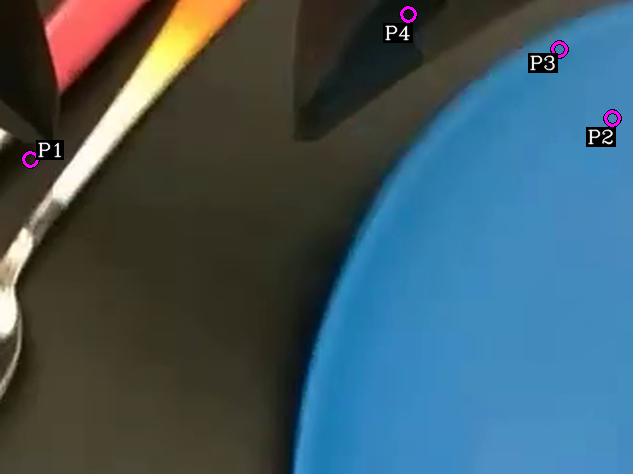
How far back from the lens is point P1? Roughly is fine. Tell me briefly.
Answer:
About 15 cm from the camera.
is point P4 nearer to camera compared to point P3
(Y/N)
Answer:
Y
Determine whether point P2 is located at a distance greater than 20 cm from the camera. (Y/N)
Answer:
N
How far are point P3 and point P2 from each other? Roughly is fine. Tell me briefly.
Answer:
Approximately 2 cm.
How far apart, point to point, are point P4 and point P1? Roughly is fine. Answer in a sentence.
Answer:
That's roughly 11 cm.
